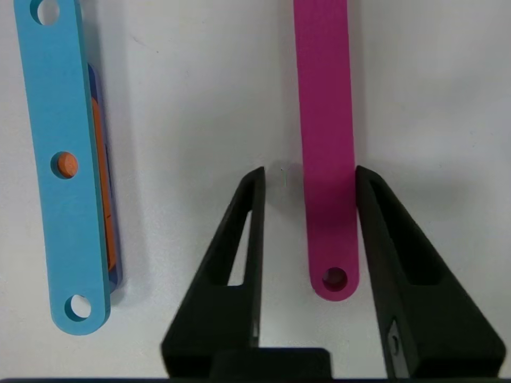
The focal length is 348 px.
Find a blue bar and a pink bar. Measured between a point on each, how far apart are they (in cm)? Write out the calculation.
Blue bar: at (65, 160), depth: about 11.9 cm
Pink bar: at (325, 106), depth: about 11.5 cm
Difference in the image plane: about 9.1 cm
Depth difference = 11.9 - 11.5 = 0.4 cm
Total distance = sqrt(difference in the image plane^2 + depth difference^2) = sqrt(9.1^2 + 0.4^2) = 9.1 cm
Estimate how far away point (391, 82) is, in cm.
12.3
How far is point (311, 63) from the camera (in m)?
0.113
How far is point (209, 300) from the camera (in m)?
0.077
